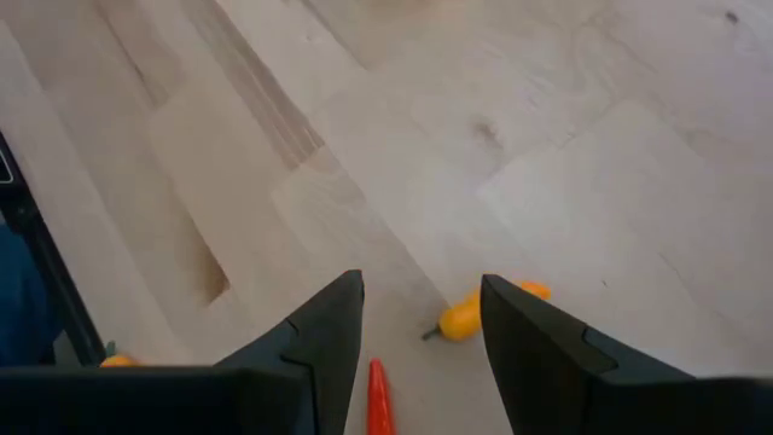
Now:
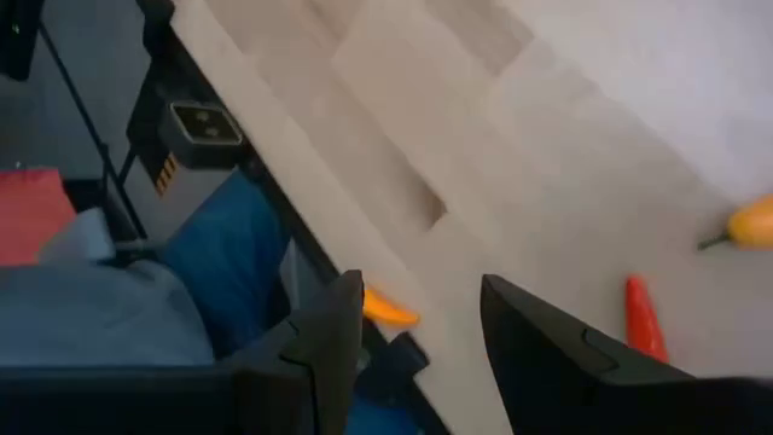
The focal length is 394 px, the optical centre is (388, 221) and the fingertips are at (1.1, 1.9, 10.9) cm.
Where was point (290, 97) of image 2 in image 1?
[91, 149]
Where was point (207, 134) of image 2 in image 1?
out of view
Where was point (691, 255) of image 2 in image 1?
[417, 345]
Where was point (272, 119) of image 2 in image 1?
[63, 166]
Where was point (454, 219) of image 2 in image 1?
[233, 297]
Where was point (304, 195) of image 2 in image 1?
[81, 256]
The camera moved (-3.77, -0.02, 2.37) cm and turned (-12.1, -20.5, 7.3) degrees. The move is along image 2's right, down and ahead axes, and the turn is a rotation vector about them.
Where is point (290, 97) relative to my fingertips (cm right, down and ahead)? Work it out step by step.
Same point in image 1: (91, 149)
Lens distortion: small, but the point shifts too little to triangulate reliably
Depth by eye ~ 28.5 cm
Right of the camera = (x - centre x) * depth / focal length = (290 - 388) * 28.5 / 394 = -7.1 cm
Down from the camera = (y - centre y) * depth / focal length = (97 - 221) * 28.5 / 394 = -9.0 cm
From the fingertips = (right, down, depth) - fingertips = (-7.1, -9.0, 28.5) - (1.1, 1.9, 10.9) = (-8.2, -10.9, 17.6) cm
Would the fingertips close on that exact spot? no
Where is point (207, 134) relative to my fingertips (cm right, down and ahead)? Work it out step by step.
Same point in image 1: out of view, so can't triangulate
Depth by eye ~ 28.5 cm
Right of the camera = (x - centre x) * depth / focal length = (207 - 388) * 28.5 / 394 = -13.1 cm
Down from the camera = (y - centre y) * depth / focal length = (134 - 221) * 28.5 / 394 = -6.3 cm
From the fingertips = (right, down, depth) - fingertips = (-13.1, -6.3, 28.5) - (1.1, 1.9, 10.9) = (-14.2, -8.2, 17.6) cm
Would the fingertips close on that exact spot? no
